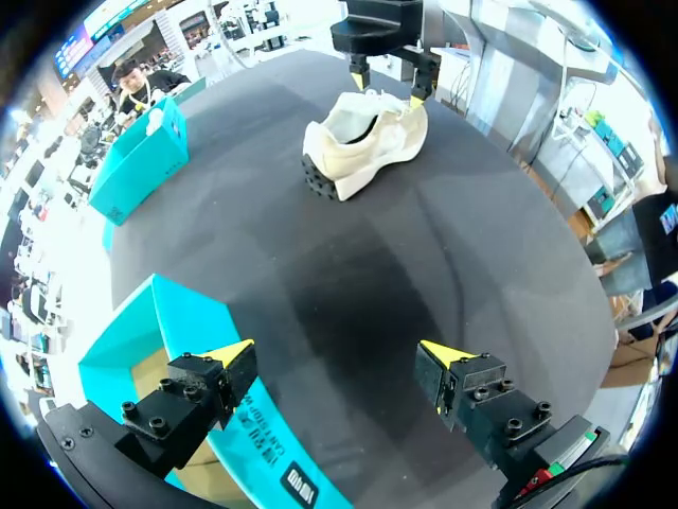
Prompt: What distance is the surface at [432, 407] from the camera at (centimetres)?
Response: The depth is 22.1cm.

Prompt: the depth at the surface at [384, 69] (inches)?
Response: Close to 74.3in.

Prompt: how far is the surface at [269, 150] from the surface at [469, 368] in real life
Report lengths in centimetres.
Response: ~47.8cm

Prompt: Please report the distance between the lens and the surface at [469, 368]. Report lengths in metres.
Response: Maybe 0.065m.

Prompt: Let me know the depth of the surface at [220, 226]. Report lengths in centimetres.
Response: Its depth is about 35.1cm.

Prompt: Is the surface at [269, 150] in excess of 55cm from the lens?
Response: no

